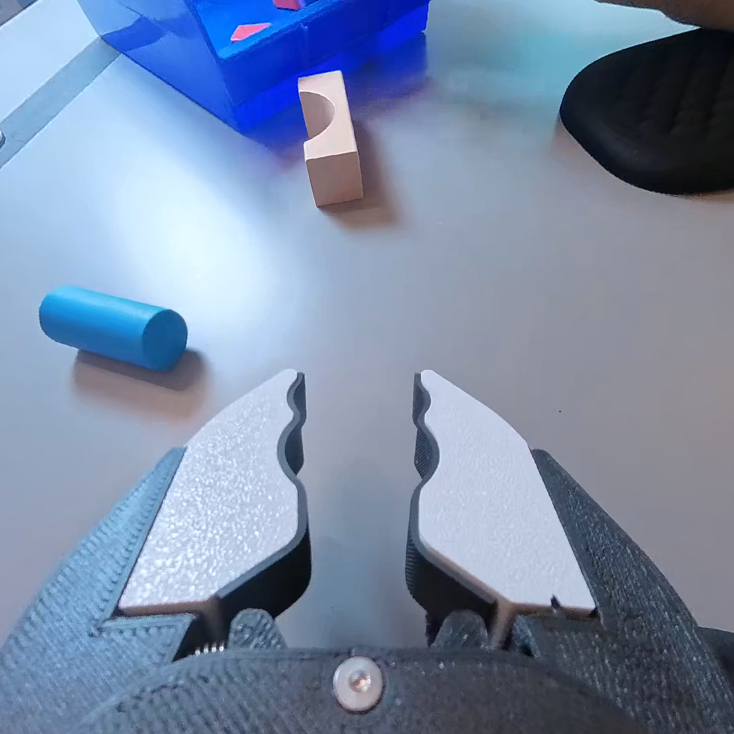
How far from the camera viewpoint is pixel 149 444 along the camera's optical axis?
180 millimetres

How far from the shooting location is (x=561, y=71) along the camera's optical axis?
1.037 ft

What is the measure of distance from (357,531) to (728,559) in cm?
12.8

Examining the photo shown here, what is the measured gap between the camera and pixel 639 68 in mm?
271

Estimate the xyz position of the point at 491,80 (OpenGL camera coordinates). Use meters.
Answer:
(0.088, 0.204, -0.319)

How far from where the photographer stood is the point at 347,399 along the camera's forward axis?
0.607 feet

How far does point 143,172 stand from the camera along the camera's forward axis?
0.978 ft

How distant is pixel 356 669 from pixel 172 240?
264mm

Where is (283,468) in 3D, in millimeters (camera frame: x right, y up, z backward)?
(-18, -22, -85)

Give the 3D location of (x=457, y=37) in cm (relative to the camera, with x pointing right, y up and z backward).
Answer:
(7.1, 26.1, -35.8)

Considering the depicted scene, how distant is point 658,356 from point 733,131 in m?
0.141

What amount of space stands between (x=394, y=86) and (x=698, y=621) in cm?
36.2

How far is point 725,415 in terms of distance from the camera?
165mm

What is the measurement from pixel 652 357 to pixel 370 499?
0.138 meters

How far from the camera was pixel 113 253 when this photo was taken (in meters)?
0.254

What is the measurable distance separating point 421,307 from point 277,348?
0.075m

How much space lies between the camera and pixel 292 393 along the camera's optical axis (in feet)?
0.372

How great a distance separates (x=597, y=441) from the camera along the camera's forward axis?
0.164m
